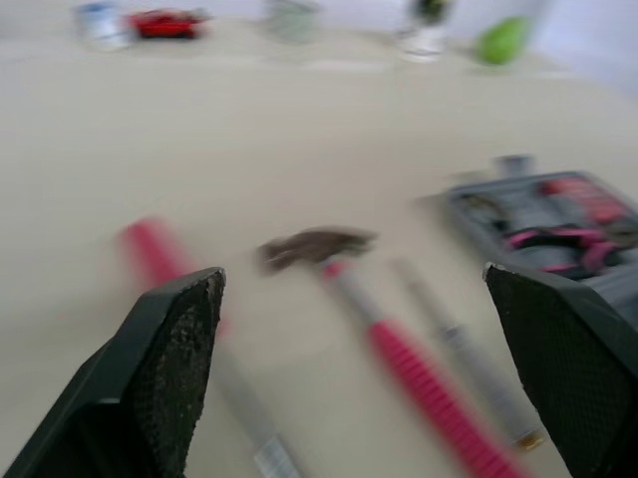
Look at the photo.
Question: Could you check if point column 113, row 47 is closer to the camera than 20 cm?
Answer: no

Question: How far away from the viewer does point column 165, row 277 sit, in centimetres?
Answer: 18.4 cm

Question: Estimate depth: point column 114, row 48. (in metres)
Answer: 0.381 m

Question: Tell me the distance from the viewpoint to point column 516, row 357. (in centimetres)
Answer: 8.9 cm

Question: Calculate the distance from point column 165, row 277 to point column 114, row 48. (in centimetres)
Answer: 31.4 cm

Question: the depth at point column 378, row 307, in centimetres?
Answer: 21.7 cm

